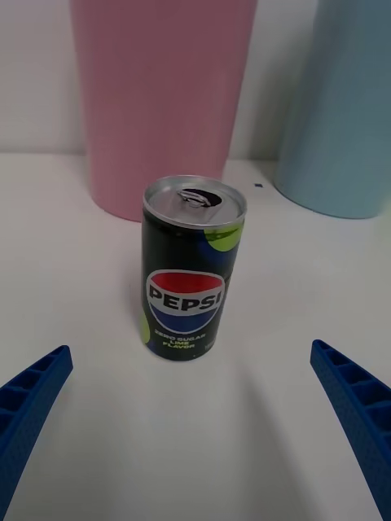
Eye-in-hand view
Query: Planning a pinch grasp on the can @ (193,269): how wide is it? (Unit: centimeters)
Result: 5 cm
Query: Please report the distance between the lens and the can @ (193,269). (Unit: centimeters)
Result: 15 cm
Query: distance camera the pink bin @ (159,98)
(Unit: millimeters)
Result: 252 mm
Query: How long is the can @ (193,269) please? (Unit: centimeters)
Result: 11 cm
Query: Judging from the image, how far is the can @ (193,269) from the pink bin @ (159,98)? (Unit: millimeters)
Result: 168 mm
